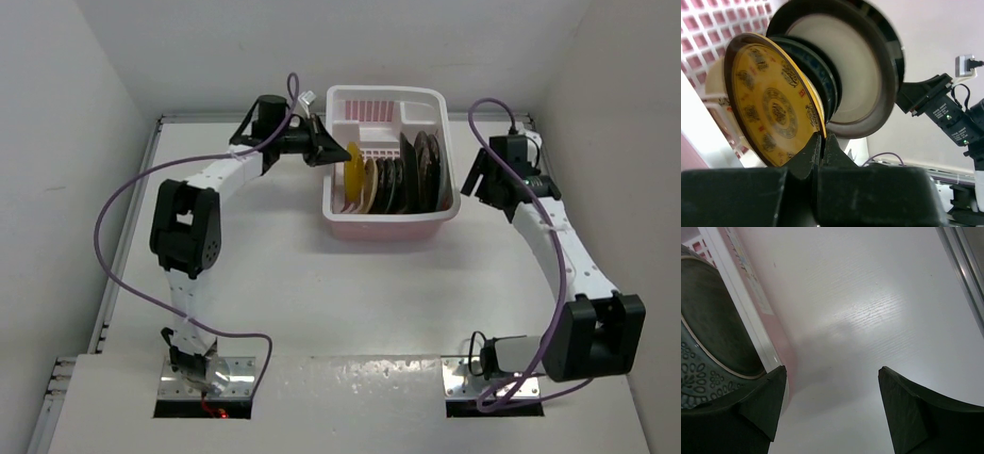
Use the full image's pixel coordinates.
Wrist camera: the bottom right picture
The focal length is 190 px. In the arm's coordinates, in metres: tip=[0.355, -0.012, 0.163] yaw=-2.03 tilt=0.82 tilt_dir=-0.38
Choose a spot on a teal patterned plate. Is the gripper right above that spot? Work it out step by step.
Teal patterned plate: at (700, 383)
Going straight down, the gripper lands at: (841, 350)
Gap right in the picture ≈ -0.101 m
Gap up in the picture ≈ -0.008 m
Picture right, in the arm's axes = (cos(yaw), sin(yaw)) = (cos(-2.03), sin(-2.03)) = (-0.443, -0.896)
Picture up, in the arm's axes = (-sin(yaw), cos(yaw)) = (0.896, -0.443)
Move = gap right * picture right + gap up * picture up = -0.101 * (-0.443, -0.896) + (-0.008) * (0.896, -0.443) = (0.038, 0.094) m
Goal = tip + move = (0.355, -0.012) + (0.038, 0.094) = (0.393, 0.082) m
Distance to move = sqrt(0.038^2 + 0.094^2) = 0.101 m
Lined up (within 0.02 m)? 0.101 >= 0.02, so no
